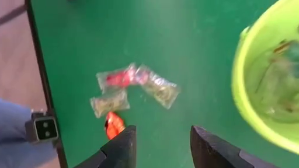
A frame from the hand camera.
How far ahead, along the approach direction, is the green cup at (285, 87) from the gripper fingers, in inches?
5.5 inches

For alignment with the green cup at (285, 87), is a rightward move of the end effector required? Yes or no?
yes

